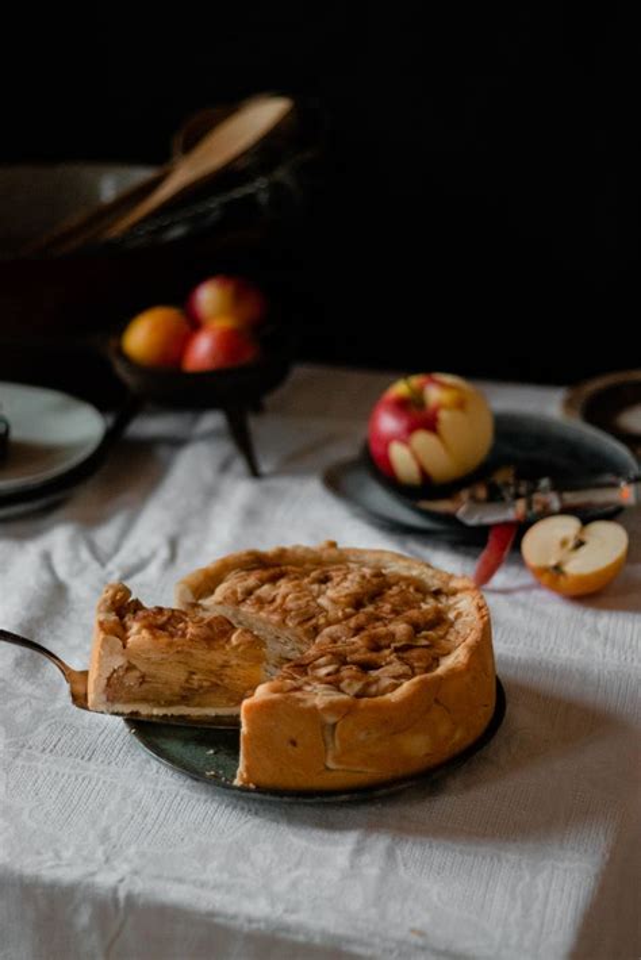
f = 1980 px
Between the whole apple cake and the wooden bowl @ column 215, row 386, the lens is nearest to the whole apple cake.
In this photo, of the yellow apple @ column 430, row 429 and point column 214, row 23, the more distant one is point column 214, row 23.
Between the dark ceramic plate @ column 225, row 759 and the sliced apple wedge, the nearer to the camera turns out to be the dark ceramic plate.
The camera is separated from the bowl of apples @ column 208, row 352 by 1.48 metres.
